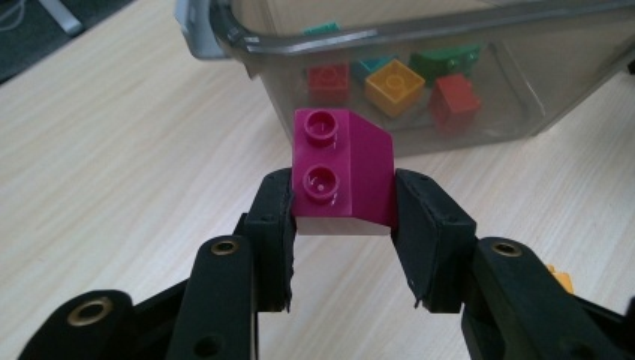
### From where the camera stands, is pixel (250, 251) or pixel (18, 293) closer?
Pixel (250, 251)

### Verify: pixel (44, 159) has smaller depth from the camera than pixel (358, 170). (Y/N)
N

### what depth is pixel (262, 53) at
Roughly 12.6 centimetres

### Checking: how far is pixel (44, 159) from pixel (250, 251)?
Roughly 30.4 centimetres

### How much more depth does pixel (152, 234) have than pixel (403, 194)?
Roughly 13.8 centimetres

